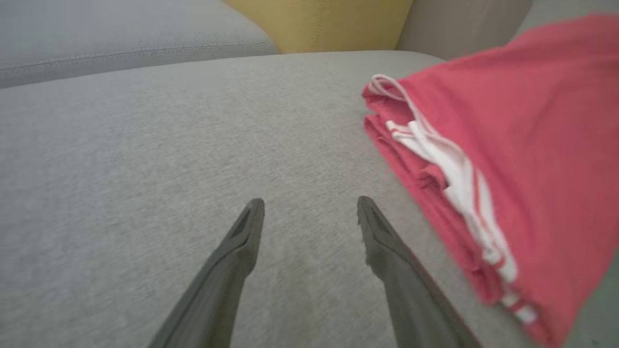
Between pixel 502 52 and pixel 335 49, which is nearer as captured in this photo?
pixel 502 52

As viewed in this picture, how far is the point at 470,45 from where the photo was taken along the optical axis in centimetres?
53.2

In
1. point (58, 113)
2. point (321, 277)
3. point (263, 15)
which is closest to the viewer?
point (321, 277)

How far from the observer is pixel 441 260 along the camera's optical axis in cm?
13.6

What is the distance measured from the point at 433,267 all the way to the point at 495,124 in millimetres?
107

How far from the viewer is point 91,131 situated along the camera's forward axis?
0.157 meters

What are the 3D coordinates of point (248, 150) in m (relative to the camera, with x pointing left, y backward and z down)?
(0.042, -0.166, -0.023)

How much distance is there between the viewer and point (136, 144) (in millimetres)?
153

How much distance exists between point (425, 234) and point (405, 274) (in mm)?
89

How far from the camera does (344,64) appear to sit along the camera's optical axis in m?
0.340

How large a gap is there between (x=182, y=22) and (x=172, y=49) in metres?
0.079

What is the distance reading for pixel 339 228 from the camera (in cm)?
13.6

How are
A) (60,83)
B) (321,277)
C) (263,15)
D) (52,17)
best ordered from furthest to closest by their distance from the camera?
(263,15)
(52,17)
(60,83)
(321,277)

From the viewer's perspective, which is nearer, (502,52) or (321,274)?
(321,274)

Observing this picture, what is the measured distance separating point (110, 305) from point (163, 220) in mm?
42

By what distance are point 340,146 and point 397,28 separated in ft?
1.935

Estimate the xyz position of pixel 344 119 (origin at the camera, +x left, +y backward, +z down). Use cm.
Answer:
(-3.2, -21.6, -5.8)

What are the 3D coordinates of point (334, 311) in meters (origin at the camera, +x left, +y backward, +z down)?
(-0.012, -0.107, 0.059)

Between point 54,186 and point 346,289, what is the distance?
0.164m

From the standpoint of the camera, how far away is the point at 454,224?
0.143 meters

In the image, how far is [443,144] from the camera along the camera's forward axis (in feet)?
0.531

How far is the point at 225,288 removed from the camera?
66mm

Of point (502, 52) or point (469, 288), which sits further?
point (502, 52)
